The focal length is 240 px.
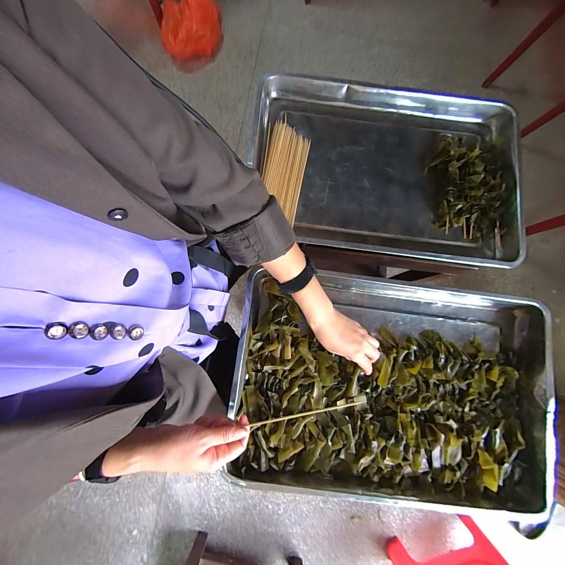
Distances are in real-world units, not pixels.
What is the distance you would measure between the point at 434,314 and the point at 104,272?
1.846 feet

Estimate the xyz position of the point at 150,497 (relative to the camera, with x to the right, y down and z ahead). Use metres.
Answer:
(-0.490, 0.799, 0.895)

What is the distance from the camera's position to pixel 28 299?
0.517 feet

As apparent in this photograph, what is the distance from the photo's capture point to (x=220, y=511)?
2.914 ft

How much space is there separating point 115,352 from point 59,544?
1261mm

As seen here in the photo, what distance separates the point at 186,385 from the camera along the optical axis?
0.424 metres

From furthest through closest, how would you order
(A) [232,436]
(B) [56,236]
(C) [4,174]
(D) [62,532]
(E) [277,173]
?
(D) [62,532] > (E) [277,173] > (A) [232,436] > (B) [56,236] > (C) [4,174]

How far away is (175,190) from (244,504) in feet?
3.661

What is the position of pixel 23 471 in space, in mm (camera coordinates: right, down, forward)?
(-174, 126, 161)

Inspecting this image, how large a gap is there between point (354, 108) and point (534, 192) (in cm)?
112.8

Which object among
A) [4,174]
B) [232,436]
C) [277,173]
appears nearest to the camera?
[4,174]

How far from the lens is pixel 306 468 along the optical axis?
431 millimetres

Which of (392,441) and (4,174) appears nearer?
(4,174)

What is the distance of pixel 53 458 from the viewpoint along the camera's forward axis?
0.561 feet

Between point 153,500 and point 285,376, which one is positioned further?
point 153,500

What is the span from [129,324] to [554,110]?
151.1 centimetres

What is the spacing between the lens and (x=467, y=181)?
0.526 m

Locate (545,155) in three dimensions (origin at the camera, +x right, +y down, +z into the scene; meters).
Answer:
(1.185, -0.571, 1.083)

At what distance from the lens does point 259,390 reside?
454mm

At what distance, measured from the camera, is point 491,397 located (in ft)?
1.571

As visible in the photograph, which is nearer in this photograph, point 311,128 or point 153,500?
point 311,128

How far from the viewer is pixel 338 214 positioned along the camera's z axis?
1.773ft

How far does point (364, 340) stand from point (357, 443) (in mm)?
209
